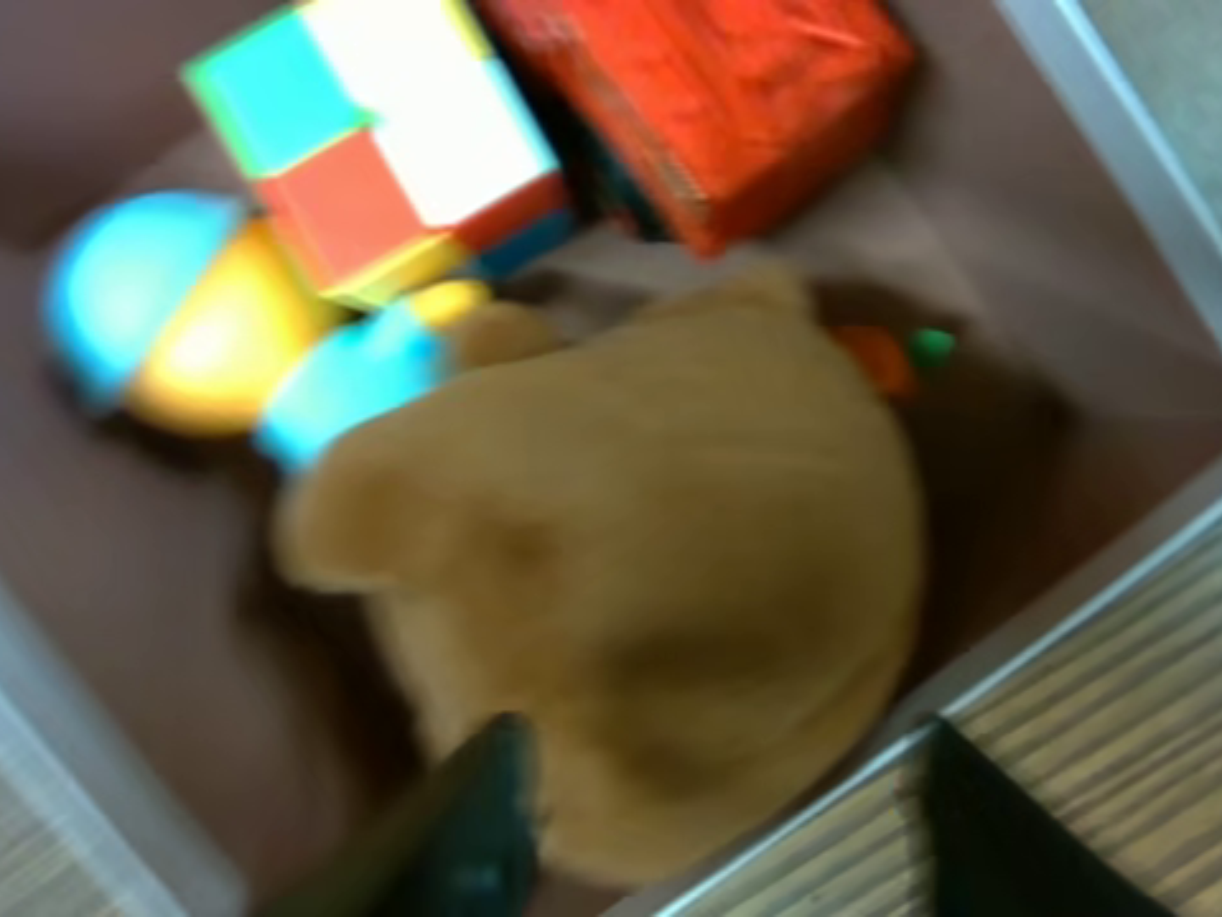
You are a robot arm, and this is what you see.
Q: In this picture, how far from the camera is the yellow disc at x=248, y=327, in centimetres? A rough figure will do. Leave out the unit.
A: 16
